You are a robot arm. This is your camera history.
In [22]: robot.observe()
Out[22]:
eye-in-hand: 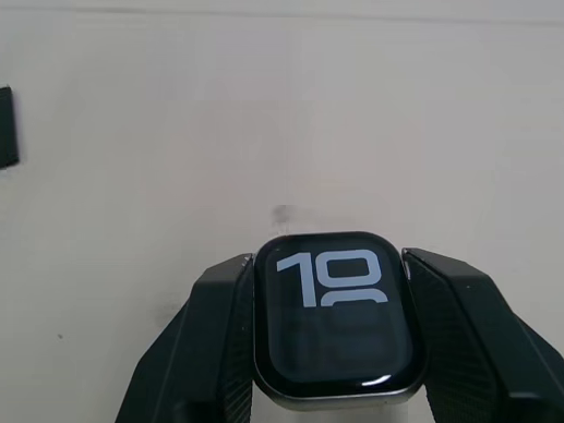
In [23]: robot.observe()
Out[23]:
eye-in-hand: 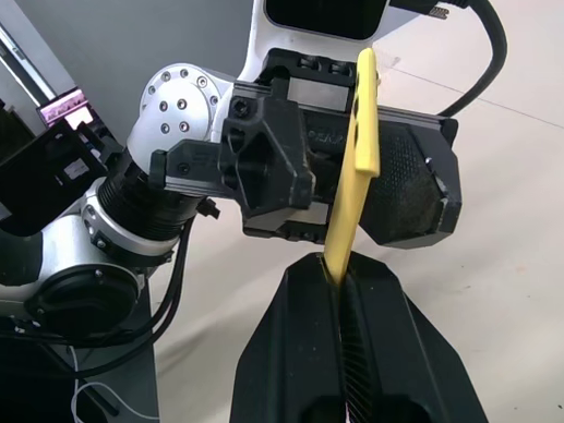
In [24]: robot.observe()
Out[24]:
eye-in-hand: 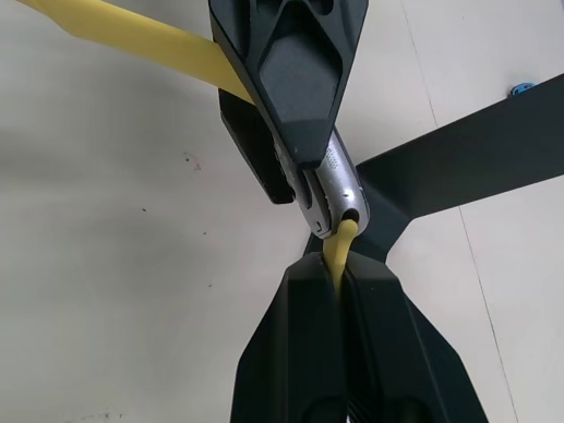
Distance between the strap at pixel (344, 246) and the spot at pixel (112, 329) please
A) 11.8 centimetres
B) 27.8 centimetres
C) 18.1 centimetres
A) 11.8 centimetres

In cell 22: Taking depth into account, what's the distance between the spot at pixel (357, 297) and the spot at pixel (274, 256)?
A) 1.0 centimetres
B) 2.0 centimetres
B) 2.0 centimetres

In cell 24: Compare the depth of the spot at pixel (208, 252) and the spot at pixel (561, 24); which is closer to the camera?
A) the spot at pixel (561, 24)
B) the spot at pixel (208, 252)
B) the spot at pixel (208, 252)

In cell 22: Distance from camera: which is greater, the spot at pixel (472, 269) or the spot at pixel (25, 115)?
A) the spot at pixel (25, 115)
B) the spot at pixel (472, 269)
A) the spot at pixel (25, 115)

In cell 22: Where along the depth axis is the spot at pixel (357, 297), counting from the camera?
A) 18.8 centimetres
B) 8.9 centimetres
B) 8.9 centimetres

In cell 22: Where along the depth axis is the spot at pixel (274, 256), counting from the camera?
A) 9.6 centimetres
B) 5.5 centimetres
A) 9.6 centimetres

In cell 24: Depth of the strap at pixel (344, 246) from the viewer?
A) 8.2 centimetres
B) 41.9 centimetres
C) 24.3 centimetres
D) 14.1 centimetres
A) 8.2 centimetres

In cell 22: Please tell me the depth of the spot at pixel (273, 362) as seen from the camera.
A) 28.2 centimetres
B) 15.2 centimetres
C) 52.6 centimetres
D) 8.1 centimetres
D) 8.1 centimetres

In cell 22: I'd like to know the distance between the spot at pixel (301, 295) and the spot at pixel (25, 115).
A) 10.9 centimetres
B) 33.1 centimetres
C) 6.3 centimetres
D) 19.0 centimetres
D) 19.0 centimetres

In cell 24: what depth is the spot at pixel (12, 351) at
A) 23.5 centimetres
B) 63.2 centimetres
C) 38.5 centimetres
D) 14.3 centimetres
D) 14.3 centimetres

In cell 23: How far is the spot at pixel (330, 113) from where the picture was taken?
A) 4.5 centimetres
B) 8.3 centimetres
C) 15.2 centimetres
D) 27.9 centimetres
C) 15.2 centimetres

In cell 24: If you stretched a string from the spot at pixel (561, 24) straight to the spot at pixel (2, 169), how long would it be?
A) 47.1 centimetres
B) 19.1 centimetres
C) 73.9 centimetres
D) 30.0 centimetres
C) 73.9 centimetres

